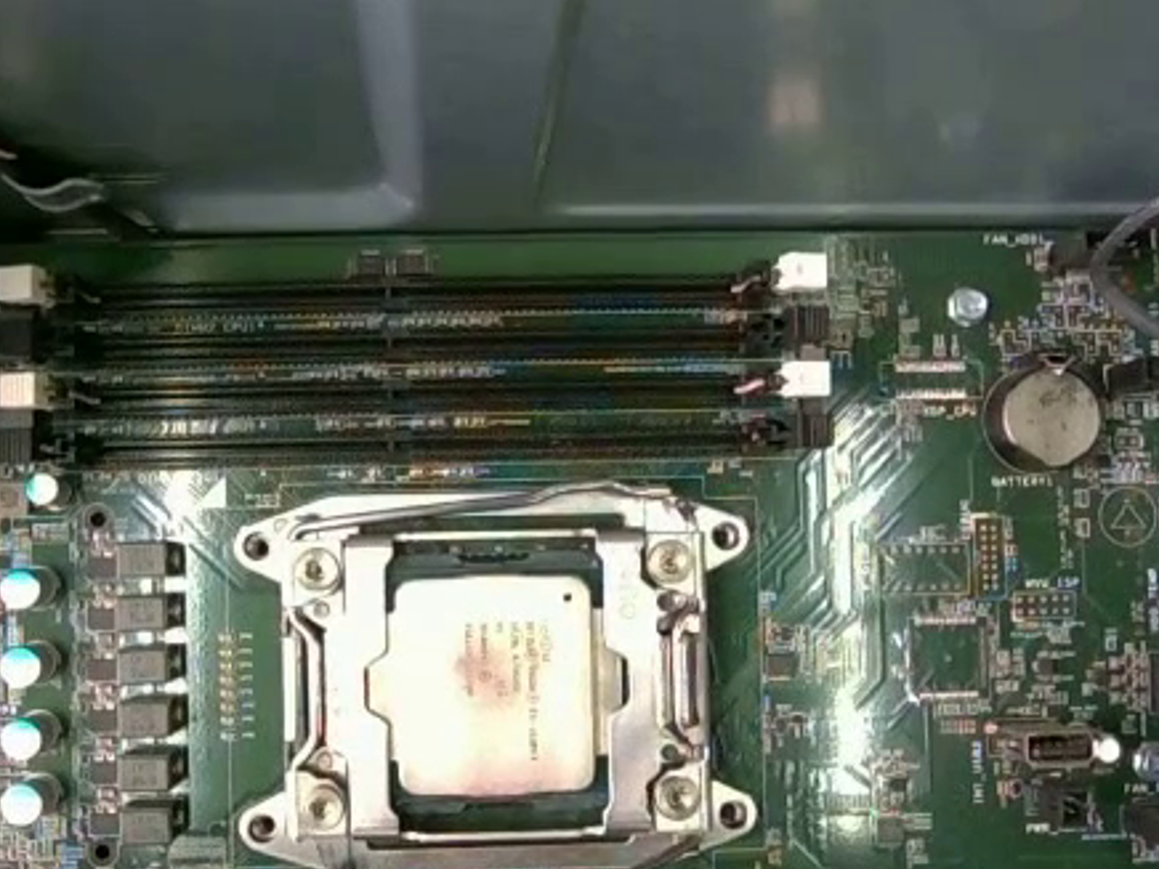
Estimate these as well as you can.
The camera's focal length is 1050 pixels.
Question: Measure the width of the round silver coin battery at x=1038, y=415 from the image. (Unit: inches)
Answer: 0.9 inches

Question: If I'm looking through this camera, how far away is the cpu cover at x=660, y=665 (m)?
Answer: 0.205 meters

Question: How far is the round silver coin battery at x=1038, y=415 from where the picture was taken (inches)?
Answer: 8.3 inches

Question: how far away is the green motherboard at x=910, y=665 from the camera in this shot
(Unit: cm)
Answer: 21.4 centimeters

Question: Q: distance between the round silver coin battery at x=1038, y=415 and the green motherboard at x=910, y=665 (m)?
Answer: 0.056 meters

